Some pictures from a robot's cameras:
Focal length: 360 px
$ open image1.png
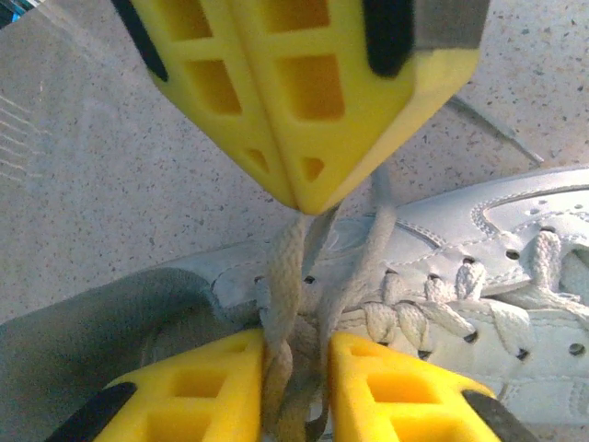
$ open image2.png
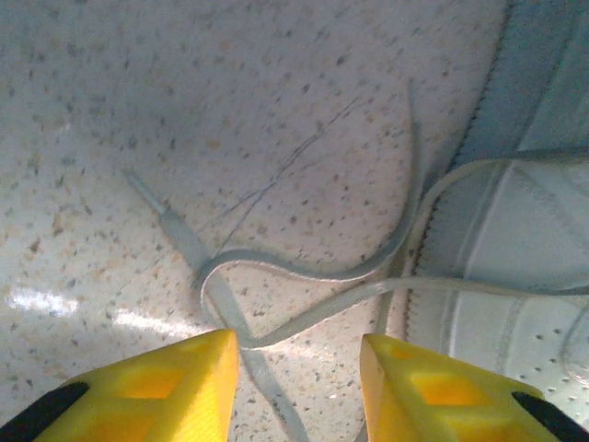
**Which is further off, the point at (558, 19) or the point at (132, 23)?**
the point at (558, 19)

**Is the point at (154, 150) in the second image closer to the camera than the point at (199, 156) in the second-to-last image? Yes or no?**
yes

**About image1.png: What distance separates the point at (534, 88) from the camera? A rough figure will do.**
187 mm

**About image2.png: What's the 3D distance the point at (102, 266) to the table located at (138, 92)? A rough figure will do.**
64 mm

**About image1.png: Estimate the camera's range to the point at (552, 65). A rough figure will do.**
187 mm

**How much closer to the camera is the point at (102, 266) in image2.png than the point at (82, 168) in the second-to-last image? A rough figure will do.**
192 mm

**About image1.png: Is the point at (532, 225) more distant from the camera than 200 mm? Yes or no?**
no

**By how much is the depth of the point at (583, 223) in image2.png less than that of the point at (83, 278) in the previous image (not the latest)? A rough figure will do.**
144 mm

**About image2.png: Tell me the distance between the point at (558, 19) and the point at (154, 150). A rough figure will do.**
169 mm

